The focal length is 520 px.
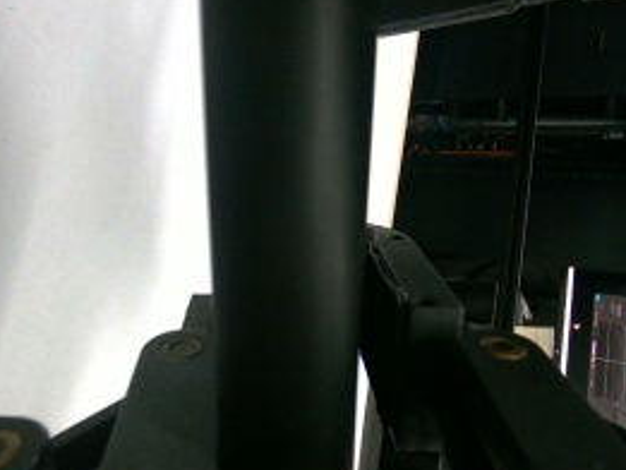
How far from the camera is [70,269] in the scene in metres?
0.139

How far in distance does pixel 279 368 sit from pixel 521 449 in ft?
0.091

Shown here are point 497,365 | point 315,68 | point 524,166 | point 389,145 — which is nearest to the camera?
point 315,68

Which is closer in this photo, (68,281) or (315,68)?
(315,68)

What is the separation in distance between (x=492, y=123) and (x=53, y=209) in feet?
6.623

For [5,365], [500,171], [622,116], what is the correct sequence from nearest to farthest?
[5,365] < [622,116] < [500,171]

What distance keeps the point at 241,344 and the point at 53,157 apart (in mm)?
106

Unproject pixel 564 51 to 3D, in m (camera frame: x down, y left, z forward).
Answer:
(-0.512, -0.698, 1.508)

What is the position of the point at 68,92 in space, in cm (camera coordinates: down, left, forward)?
(-3.8, 6.5, 13.3)

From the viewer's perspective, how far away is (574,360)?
60.91 inches

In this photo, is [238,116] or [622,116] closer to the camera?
[238,116]

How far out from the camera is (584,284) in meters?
1.592

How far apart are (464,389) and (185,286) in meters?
0.136

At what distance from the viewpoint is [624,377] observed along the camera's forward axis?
59.27 inches

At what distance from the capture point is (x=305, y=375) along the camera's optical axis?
5.0 cm

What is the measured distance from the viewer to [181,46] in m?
0.176

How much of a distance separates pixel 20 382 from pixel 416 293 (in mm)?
106

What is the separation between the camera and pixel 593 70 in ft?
4.891

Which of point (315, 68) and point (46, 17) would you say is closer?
point (315, 68)

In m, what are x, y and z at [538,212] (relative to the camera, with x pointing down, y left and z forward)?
(-0.075, -0.736, 1.777)

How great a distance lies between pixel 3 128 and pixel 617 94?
1.678m

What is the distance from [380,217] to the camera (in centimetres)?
43.8

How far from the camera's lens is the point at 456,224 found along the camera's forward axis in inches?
76.71
